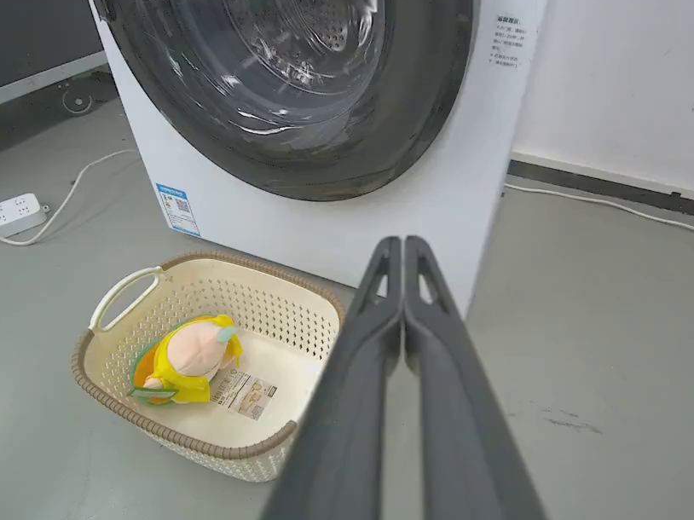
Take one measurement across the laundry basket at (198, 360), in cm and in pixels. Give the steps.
True span ≈ 26.2 cm
Edges: (163, 444), (243, 256)
Span in pixels = sqrt((243 - 163)^2 + (444 - 256)^2) = 204 px
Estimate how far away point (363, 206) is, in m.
0.62
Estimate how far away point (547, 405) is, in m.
0.63
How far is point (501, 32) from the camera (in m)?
0.41
